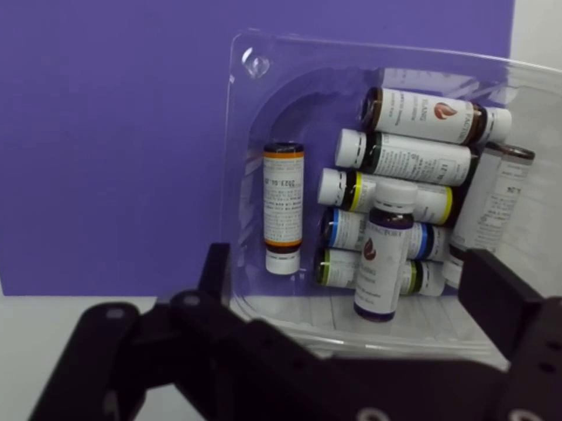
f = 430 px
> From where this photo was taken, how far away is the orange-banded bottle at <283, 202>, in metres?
0.248
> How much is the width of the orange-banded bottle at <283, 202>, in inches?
0.9
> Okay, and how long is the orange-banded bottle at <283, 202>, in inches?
3.2
